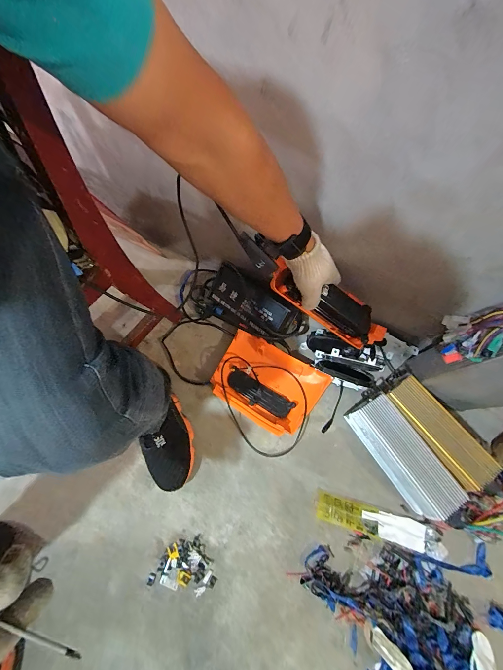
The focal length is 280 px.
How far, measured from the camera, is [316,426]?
25.08 inches

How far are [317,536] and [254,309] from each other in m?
0.484

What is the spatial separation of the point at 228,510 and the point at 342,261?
21.84 inches

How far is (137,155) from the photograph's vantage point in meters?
0.566

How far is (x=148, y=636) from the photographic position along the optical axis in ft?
1.623

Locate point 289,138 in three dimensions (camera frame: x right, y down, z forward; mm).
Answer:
(54, -279, 401)

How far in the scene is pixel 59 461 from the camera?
0.206m

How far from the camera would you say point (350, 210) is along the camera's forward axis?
44.7 centimetres

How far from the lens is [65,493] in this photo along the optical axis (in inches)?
23.68

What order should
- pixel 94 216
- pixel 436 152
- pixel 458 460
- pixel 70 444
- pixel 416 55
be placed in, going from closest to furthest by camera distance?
pixel 70 444 < pixel 416 55 < pixel 436 152 < pixel 94 216 < pixel 458 460

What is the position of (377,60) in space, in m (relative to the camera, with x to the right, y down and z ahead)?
(0.128, -0.277, 0.285)

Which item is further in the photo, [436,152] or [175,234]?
[175,234]

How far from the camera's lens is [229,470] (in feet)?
2.024

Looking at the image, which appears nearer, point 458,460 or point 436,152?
point 436,152

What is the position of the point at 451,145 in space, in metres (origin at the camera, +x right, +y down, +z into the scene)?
(0.224, -0.212, 0.316)

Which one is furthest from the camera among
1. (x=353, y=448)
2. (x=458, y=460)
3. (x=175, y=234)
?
(x=175, y=234)

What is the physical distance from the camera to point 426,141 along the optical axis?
32.2 cm

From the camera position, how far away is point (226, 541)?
56.0 cm

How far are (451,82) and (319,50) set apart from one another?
0.136m

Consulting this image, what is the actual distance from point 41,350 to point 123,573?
0.566m

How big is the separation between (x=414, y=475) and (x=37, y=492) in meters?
0.756

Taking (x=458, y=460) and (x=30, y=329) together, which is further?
(x=458, y=460)

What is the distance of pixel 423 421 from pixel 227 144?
560mm
